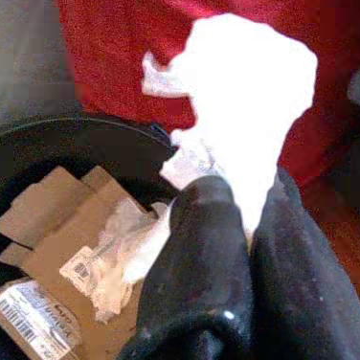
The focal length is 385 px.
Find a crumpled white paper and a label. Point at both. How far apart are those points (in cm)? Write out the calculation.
Crumpled white paper: pixel (243, 98), depth ≈ 8.7 cm
Label: pixel (37, 324), depth ≈ 41.0 cm
Offset in the image plane ≈ 24.7 cm
Depth offset = 41.0 - 8.7 = 32.3 cm
Straight-line distance = √(offset in the image plane² + depth offset²) = √(24.7² + 32.3²) = 40.7 cm
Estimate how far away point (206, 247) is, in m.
0.058
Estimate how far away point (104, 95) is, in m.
0.345
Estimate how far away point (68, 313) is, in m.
0.430
